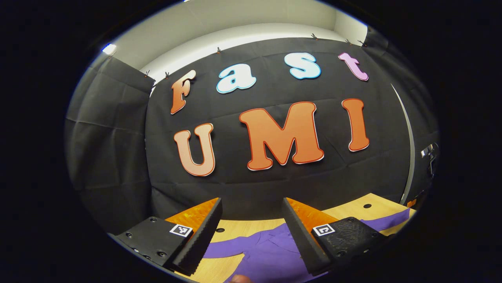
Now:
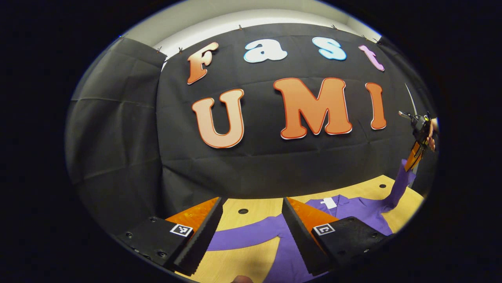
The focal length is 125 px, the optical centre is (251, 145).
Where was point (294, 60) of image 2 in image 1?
[262, 86]
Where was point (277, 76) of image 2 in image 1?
[244, 107]
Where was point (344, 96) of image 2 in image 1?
[314, 121]
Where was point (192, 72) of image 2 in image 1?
[174, 102]
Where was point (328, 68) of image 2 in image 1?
[298, 91]
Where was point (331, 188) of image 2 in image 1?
hidden
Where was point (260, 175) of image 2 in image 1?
[234, 201]
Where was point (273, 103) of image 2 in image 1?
[240, 136]
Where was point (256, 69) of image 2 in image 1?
[226, 101]
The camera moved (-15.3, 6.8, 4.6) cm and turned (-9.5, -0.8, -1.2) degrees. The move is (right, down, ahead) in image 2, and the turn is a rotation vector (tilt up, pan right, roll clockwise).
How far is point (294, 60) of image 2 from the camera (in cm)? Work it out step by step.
Same point in image 1: (262, 86)
Lens distortion: too large to triangulate
Depth ≈ 49.6 cm
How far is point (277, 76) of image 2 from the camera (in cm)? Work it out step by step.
Same point in image 1: (244, 107)
Lens distortion: too large to triangulate
Depth ≈ 54.0 cm
